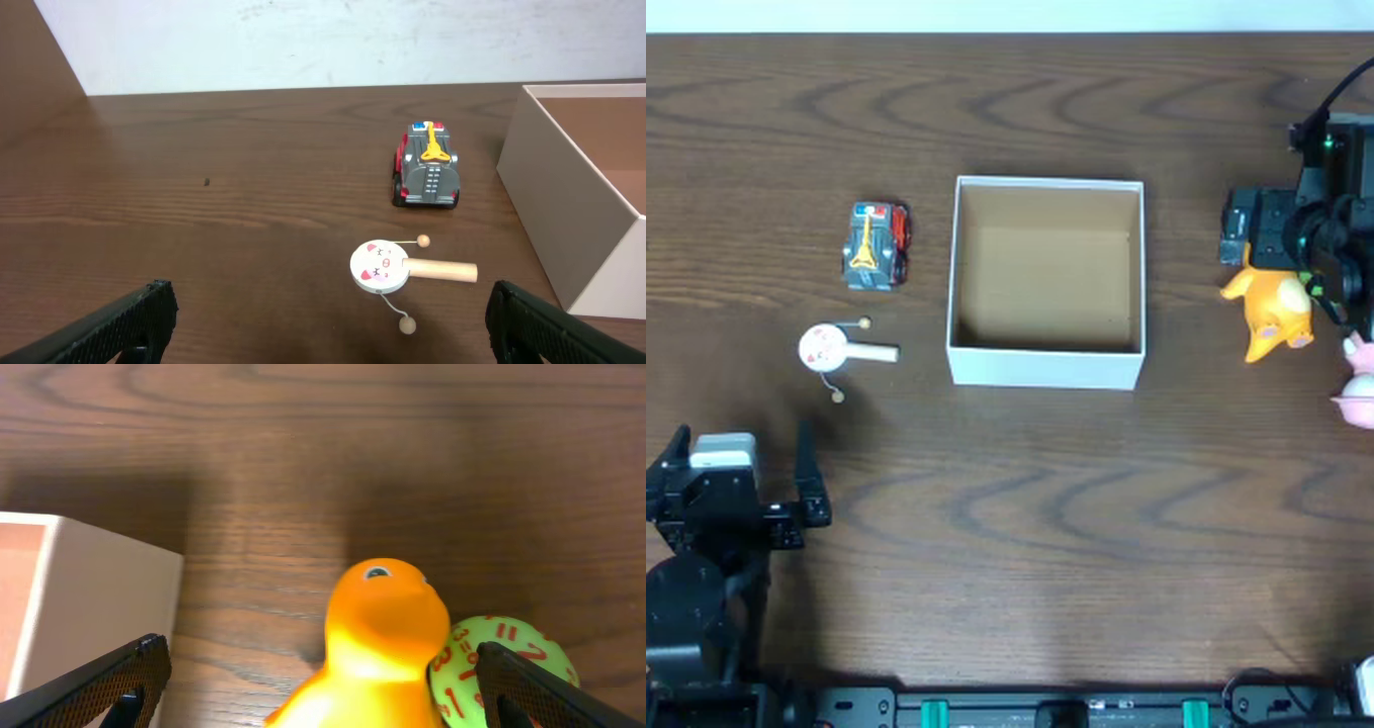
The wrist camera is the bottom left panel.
Measured at the fingertips, my distance to the green numbered ball at pixel (492, 628) is 0.100 metres.
The gap between the jaw tips and the orange duck at pixel (378, 637) is about 0.060 metres.
